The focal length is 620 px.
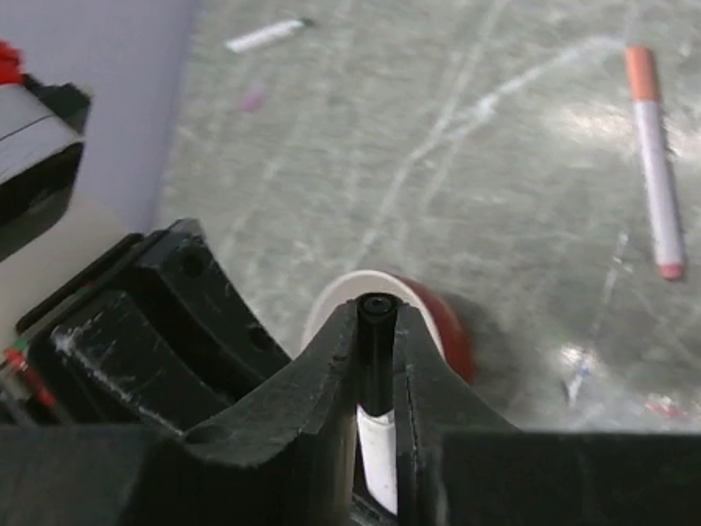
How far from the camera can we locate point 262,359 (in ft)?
0.668

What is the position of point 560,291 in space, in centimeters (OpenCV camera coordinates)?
(12.1, 1.7, 34.6)

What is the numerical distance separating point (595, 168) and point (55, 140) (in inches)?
10.84

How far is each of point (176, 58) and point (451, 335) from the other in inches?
19.37

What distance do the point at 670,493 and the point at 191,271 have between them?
178 millimetres

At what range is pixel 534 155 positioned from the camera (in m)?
0.361

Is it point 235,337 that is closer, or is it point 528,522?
point 528,522

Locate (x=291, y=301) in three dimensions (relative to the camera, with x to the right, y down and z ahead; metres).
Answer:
(-0.048, 0.032, 0.521)

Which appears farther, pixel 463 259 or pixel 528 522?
pixel 463 259

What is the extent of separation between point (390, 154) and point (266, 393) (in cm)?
36.7

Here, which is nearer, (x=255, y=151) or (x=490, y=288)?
(x=490, y=288)

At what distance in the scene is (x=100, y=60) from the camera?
63.4cm

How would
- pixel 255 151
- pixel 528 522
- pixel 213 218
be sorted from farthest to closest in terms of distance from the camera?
1. pixel 213 218
2. pixel 255 151
3. pixel 528 522

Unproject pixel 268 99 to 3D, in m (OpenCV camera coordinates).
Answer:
(-0.073, -0.146, 0.552)

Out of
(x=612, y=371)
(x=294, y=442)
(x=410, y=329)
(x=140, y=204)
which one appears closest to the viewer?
(x=294, y=442)

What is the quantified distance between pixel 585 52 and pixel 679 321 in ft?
0.521

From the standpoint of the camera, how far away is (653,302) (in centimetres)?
30.9

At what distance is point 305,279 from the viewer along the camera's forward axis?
509mm

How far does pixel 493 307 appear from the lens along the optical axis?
0.379 metres

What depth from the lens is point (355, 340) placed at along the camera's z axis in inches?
4.75

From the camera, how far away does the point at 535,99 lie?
36.1cm

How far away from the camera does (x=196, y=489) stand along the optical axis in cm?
3.8

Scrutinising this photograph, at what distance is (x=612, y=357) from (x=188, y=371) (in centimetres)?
23.4
